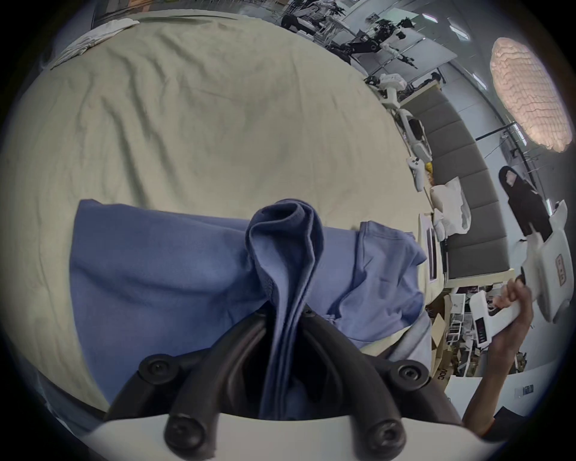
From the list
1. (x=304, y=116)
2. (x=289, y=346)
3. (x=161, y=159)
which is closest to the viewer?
(x=289, y=346)

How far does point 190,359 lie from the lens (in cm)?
4.8

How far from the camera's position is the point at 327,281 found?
0.550 feet

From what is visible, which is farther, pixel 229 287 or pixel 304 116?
pixel 304 116

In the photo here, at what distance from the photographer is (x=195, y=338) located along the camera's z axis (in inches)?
3.68

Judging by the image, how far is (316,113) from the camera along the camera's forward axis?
9.09 inches

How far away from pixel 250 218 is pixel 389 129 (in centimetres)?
59.3

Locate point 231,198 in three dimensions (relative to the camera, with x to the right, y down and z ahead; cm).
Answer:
(-4.8, -2.7, 13.6)

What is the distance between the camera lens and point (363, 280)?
0.594 feet

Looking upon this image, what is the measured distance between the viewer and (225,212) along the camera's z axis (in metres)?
0.131

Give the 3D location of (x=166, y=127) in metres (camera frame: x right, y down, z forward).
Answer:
(-0.113, -0.097, 0.112)

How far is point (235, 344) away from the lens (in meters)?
0.061

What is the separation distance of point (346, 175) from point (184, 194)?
0.206m

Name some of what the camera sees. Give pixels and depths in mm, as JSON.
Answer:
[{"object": "blue short-sleeved shirt", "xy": [161, 274], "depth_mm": 87}]

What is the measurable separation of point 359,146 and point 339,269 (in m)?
0.238

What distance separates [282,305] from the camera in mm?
86

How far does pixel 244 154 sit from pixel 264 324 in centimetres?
14.5

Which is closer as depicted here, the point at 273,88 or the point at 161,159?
the point at 161,159
